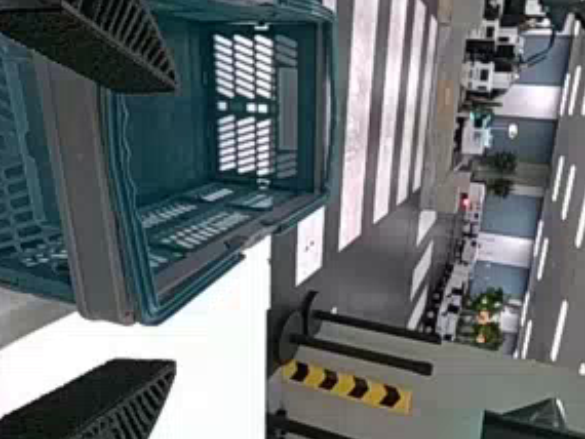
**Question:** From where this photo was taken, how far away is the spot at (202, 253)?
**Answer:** 35.6cm

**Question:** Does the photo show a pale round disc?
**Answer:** no

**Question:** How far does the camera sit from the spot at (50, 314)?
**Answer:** 36.8cm

